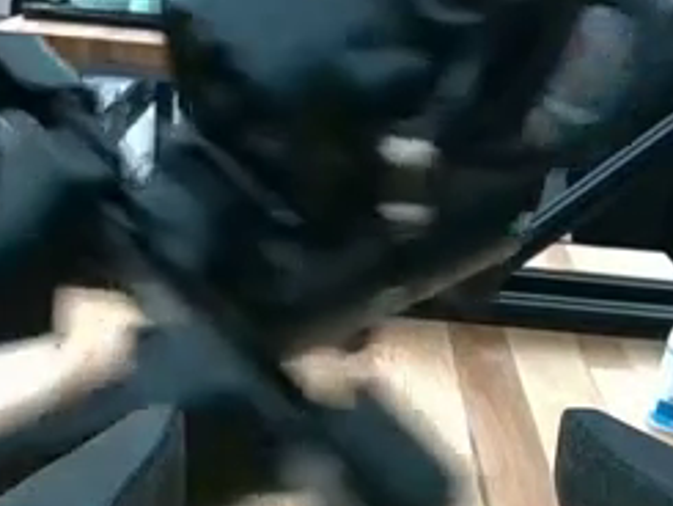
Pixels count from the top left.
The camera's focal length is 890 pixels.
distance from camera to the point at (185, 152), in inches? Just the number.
9.1
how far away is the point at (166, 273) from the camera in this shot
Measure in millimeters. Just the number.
219
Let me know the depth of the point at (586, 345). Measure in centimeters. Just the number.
69.1
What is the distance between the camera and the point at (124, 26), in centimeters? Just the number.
184.0
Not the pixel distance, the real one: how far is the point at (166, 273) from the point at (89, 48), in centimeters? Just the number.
164.2
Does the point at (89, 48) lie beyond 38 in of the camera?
yes
